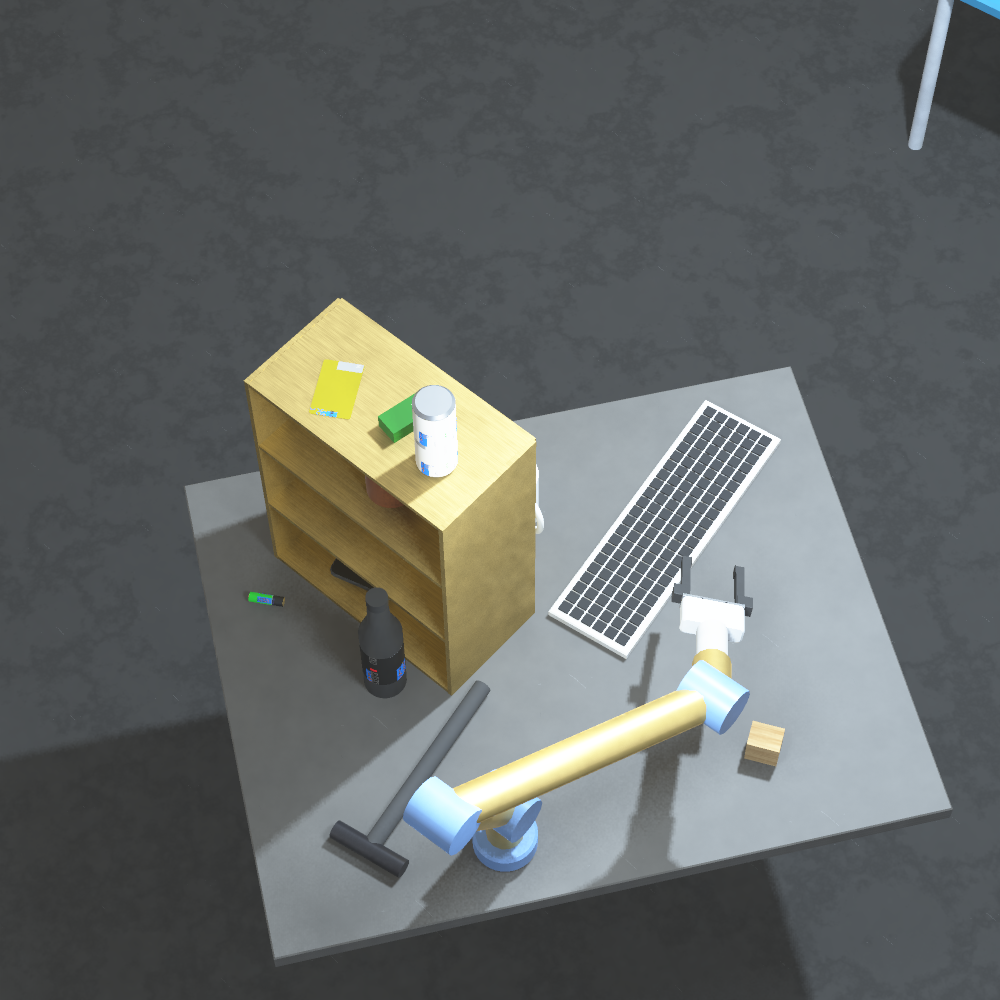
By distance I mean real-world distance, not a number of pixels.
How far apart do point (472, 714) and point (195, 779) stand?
833 mm

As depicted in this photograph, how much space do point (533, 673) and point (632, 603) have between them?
0.574 feet

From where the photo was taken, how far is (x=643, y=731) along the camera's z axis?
9.595 feet

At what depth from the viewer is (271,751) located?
322.3 centimetres

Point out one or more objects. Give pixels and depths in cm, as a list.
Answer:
- hammer (417,776): 317.3 cm
- bottle (382,647): 314.4 cm

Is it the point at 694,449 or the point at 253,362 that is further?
the point at 253,362

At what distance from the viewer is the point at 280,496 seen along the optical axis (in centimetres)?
326.4

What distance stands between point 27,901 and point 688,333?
1.58 m

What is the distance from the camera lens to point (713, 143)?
462.4 centimetres

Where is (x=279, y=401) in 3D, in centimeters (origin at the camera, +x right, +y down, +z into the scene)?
(-28.2, -12.6, 299.8)

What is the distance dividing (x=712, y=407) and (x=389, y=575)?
610 millimetres

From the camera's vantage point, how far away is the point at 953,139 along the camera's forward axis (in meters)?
4.62

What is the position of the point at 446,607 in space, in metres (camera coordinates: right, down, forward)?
(-0.070, 0.140, 3.055)

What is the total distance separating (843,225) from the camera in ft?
14.80

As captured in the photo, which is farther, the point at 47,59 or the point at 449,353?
the point at 47,59

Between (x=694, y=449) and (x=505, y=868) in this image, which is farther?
(x=694, y=449)

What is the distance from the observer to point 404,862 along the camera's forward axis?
10.189 feet

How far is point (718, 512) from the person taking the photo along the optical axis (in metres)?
3.40
